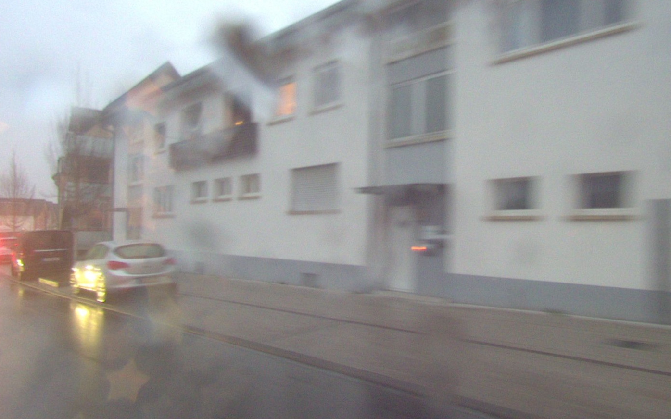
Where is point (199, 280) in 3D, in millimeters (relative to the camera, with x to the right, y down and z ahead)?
(-4536, 2335, 16342)

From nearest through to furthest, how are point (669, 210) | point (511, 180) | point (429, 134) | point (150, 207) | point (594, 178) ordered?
point (669, 210), point (594, 178), point (511, 180), point (429, 134), point (150, 207)

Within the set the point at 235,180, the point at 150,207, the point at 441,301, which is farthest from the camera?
the point at 150,207

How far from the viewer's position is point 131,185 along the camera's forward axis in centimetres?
2402

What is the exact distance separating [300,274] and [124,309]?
4.71 metres

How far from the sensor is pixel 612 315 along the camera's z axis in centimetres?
773

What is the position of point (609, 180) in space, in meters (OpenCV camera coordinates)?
(4.69, -0.49, 7.99)

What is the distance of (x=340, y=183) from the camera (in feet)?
41.9

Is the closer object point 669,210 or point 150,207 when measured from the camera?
point 669,210

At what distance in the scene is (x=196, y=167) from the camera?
1889cm

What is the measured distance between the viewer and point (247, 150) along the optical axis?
1597 cm

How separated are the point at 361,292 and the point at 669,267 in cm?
666

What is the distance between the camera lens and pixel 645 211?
7436mm

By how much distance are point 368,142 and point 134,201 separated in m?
15.9

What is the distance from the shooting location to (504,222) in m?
9.26

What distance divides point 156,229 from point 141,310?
10.8 meters

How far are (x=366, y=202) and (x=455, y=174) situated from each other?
2.66m

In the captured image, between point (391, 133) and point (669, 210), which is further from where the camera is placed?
point (391, 133)

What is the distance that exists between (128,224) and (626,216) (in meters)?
22.4

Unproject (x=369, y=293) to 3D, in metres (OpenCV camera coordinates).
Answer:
(0.84, 2.01, 11.70)

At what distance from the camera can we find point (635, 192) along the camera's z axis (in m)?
7.65

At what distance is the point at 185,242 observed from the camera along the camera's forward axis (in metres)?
19.4

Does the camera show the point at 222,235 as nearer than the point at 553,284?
No
